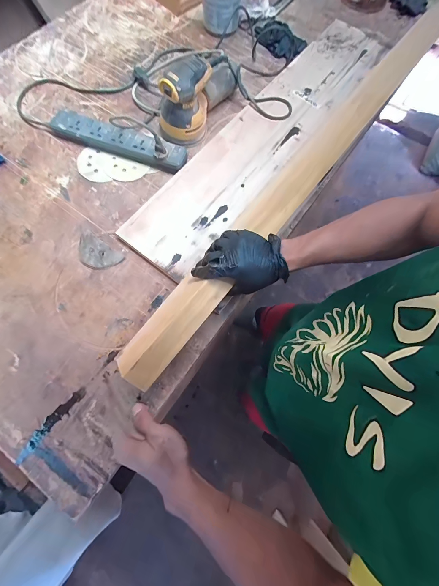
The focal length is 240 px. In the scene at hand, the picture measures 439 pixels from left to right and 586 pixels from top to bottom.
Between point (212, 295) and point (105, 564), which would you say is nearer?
point (212, 295)

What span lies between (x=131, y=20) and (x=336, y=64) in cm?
67.6

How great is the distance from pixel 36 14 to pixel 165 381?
2519mm

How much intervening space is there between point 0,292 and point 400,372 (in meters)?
0.683

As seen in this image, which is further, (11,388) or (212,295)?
(11,388)

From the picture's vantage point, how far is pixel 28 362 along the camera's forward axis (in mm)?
467

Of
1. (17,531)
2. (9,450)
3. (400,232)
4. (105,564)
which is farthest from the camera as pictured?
(105,564)

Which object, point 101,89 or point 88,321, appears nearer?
point 88,321

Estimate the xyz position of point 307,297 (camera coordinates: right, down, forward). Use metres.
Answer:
(0.503, 0.023, 1.390)

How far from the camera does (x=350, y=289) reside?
0.374 m

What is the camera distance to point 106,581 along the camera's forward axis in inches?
40.52

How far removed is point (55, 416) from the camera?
0.439m

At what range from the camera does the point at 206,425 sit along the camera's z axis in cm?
119.4

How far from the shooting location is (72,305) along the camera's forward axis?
1.642 ft

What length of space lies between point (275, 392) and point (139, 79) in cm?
85.9

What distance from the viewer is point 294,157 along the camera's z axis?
61.8cm

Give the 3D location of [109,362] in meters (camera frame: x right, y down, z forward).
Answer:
(-0.214, 0.136, 0.474)

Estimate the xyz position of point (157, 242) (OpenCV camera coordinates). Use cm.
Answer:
(-13.7, -11.0, 53.6)

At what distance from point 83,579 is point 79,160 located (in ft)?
5.278

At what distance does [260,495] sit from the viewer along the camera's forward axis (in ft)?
3.548

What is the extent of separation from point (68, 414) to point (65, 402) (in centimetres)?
2.2

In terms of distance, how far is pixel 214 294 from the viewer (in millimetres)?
411

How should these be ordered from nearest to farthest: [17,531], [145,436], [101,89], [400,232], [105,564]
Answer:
[145,436]
[400,232]
[17,531]
[101,89]
[105,564]
